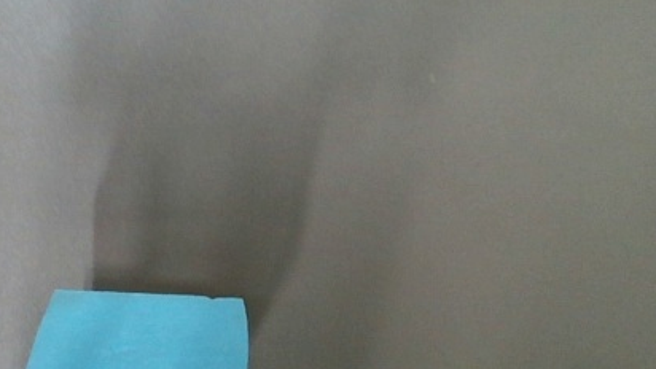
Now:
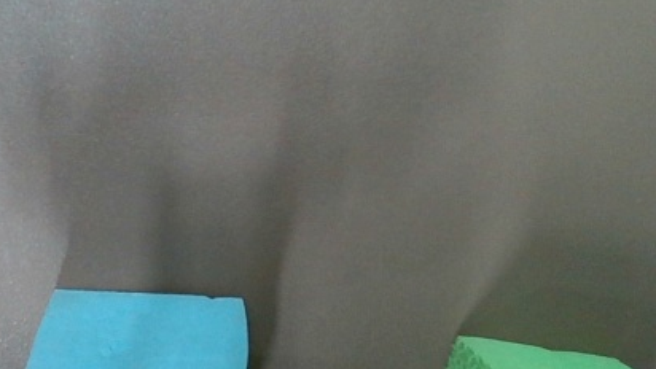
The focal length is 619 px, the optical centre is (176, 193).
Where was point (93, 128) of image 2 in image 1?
hidden
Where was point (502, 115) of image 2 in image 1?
[544, 326]
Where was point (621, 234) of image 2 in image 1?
out of view
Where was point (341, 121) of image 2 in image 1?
[425, 317]
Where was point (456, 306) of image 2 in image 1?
out of view
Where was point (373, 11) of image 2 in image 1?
[463, 244]
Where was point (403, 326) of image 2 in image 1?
out of view
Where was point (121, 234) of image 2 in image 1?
out of view
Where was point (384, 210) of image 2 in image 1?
out of view
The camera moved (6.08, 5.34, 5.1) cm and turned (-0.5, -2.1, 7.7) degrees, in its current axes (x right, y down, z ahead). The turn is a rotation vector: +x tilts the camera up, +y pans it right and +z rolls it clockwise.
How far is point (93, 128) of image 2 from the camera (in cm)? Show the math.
Match in image 1: hidden, so can't triangulate
Depth ≈ 17.8 cm
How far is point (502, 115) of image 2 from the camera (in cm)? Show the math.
Match in image 1: (544, 326)
Lens distortion: small
Without the rotation = (544, 326) rotated by (0.5, 2.1, -7.7) degrees = (589, 270)
Parallax in y = 270 - 115 = 155 px
Pixels from centre = 270 - 193 = 77 px
Depth = (focal length · move down - pixels from centre · move ahead) / parallax = (619 · 5.34 - 77 · 5.1) / 155 = (3305.46 - 392.7) / 155 = 2912.76 / 155 = 18.8 cm
